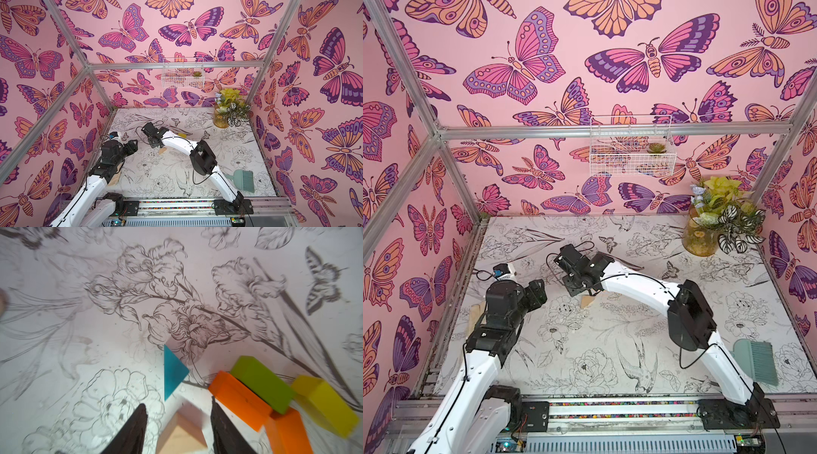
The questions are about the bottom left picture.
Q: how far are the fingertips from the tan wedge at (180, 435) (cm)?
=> ~6.3 cm.
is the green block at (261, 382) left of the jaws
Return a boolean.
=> False
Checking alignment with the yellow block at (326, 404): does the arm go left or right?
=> Right.
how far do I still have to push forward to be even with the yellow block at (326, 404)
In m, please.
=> ~0.042 m.
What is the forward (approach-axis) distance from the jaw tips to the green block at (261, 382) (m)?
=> ~0.050 m.
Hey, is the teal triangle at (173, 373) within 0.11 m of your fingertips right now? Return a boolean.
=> True
